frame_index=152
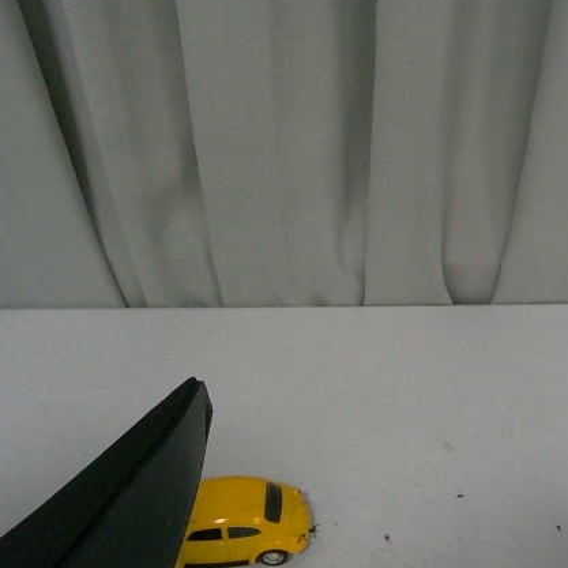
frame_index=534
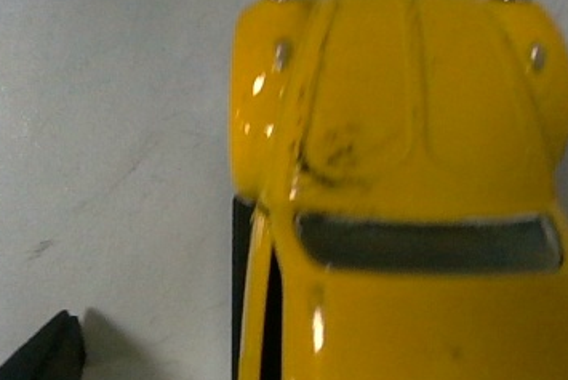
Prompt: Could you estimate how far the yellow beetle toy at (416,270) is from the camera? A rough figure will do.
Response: 7 cm

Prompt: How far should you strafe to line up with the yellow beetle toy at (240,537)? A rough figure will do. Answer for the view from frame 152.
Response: Left 8 cm

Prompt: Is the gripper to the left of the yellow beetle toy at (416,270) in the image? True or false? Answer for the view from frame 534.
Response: True

